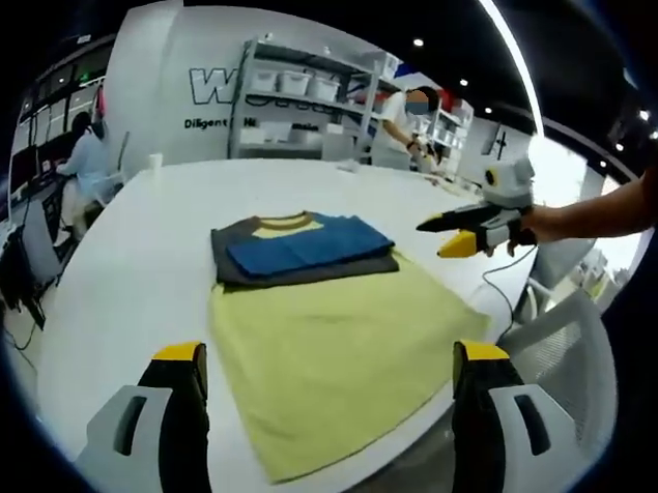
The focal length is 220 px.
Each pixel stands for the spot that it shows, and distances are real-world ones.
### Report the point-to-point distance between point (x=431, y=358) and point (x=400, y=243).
29.1 centimetres

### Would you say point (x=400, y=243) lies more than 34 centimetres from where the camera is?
yes

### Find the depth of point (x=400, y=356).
22.3 centimetres

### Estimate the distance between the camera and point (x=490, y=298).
34.1 centimetres

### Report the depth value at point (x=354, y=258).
37.8 centimetres

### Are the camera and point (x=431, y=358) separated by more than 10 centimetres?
yes

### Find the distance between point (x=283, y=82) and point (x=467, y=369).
237.8 centimetres

